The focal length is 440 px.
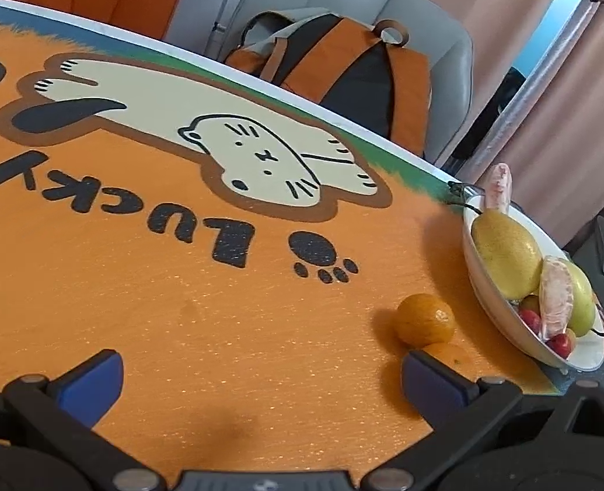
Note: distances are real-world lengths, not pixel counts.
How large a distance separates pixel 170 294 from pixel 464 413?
17.8 centimetres

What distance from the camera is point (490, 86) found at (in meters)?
1.469

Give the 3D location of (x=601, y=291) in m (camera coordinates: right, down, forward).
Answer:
(1.381, 0.201, 1.637)

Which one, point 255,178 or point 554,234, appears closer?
point 255,178

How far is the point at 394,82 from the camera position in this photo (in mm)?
698

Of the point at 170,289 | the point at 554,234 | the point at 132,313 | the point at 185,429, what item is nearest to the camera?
the point at 185,429

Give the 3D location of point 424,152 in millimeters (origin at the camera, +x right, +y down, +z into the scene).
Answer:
(232, -174, 781)

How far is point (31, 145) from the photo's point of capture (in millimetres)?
247

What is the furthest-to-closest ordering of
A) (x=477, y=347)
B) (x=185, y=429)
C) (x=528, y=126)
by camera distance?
(x=528, y=126), (x=477, y=347), (x=185, y=429)

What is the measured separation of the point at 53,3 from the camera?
728mm

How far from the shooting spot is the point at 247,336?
230 mm

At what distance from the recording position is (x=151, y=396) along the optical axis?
0.182m

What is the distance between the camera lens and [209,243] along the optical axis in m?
0.263

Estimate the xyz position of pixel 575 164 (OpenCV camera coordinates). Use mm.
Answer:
(1220, -356, 1622)

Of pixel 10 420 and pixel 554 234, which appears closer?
pixel 10 420

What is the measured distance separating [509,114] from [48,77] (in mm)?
1665

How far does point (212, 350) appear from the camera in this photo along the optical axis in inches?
8.43

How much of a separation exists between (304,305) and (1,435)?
203 mm

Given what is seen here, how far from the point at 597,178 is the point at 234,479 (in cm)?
216.5

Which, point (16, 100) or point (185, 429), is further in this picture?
point (16, 100)

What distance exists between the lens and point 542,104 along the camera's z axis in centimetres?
145.4

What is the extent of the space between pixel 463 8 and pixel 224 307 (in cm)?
148.8

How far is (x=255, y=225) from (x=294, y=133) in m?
0.152
